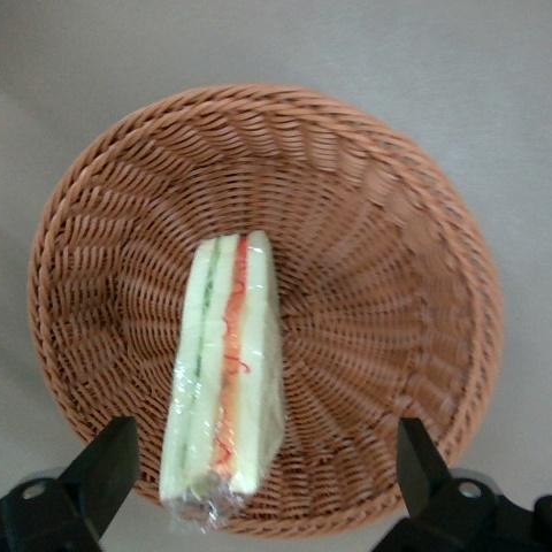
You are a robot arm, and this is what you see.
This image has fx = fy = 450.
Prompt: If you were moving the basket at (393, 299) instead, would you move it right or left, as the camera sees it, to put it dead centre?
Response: Left.

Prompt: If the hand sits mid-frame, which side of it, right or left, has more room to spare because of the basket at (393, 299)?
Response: Left.

